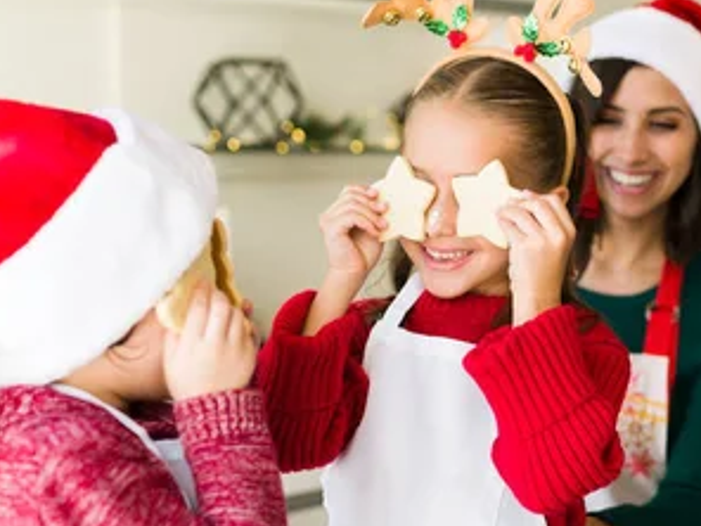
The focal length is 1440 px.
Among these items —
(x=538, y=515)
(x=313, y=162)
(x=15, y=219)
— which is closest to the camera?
(x=15, y=219)

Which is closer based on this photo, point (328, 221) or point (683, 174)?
point (328, 221)

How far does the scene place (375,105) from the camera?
2.71 meters

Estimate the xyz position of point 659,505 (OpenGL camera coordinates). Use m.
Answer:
(0.34, -0.27, -1.58)

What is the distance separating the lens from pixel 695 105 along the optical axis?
1.76 metres

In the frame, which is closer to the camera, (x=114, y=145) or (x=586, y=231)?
(x=114, y=145)

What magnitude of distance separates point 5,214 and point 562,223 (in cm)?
45

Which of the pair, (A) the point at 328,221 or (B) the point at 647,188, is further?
(B) the point at 647,188

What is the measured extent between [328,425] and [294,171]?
1.36 metres

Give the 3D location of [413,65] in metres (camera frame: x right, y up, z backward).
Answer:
(0.12, 0.38, -2.77)

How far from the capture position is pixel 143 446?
955 millimetres

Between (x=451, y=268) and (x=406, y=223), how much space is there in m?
0.06

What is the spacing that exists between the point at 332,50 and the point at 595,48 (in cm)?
90

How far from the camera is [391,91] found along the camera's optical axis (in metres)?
2.73

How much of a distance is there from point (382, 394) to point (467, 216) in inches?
7.0

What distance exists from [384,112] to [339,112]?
0.31ft

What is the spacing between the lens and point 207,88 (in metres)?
2.44

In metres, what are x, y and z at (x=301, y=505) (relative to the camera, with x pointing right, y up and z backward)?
(-0.08, -0.40, -2.36)

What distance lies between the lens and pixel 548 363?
109 centimetres

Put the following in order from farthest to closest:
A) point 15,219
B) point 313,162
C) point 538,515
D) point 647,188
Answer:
point 313,162, point 647,188, point 538,515, point 15,219

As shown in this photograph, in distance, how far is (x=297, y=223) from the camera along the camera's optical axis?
2611mm

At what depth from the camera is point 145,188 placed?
0.93 m

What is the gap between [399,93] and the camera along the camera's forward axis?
2.74 meters
